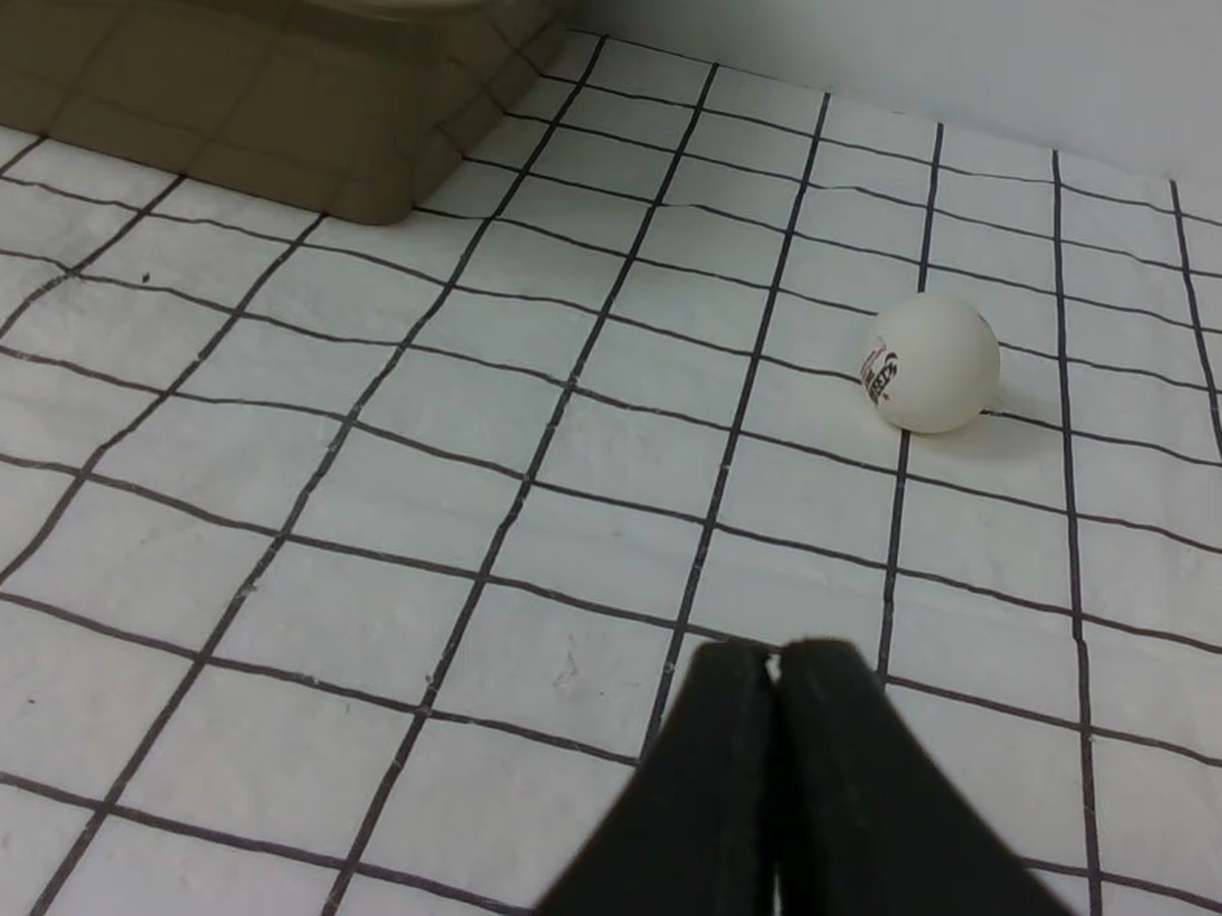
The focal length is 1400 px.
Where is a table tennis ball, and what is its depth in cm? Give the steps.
Location: (929, 374)
Endpoints: (915, 432), (950, 298)
Apparent span = √((950 − 915)² + (432 − 298)²) = 138 px
True span ≈ 3.9 cm
Depth = focal length × true span ÷ apparent span = 1400 × 3.9 ÷ 138 = 39.6 cm
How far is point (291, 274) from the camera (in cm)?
41.5
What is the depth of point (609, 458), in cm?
37.1
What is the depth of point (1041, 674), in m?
0.335
